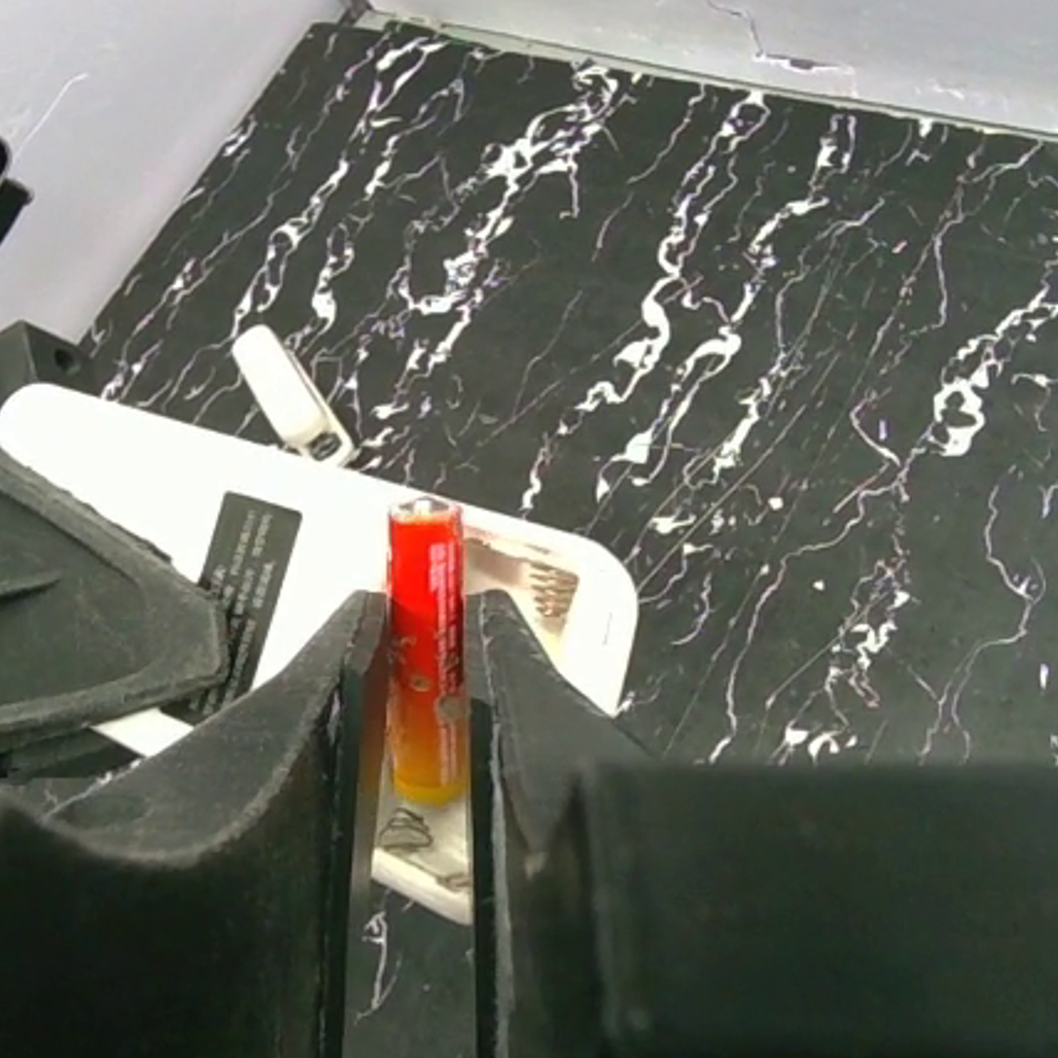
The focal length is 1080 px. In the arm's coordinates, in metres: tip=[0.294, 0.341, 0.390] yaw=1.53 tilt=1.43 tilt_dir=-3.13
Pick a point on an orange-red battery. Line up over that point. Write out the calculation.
Orange-red battery: pixel (427, 692)
Going straight down, the gripper lands at: (421, 613)
Error right in the image: about 0.001 m
Error up in the image: about -0.012 m
Image right, in the arm's axes = (cos(yaw), sin(yaw)) = (cos(1.53), sin(1.53)) = (0.041, 0.999)
Image up, in the arm's axes = (-sin(yaw), cos(yaw)) = (-0.999, 0.041)
Move = error right * image right + error up * image up = 0.001 * (0.041, 0.999) + (-0.012) * (-0.999, 0.041) = (0.012, 0.001) m
Goal = tip + move = (0.294, 0.341) + (0.012, 0.001) = (0.306, 0.342) m
Distance to move = sqrt(0.012^2 + 0.001^2) = 0.012 m
Lined up already (within 0.02 m)? 0.012 < 0.02, so yes
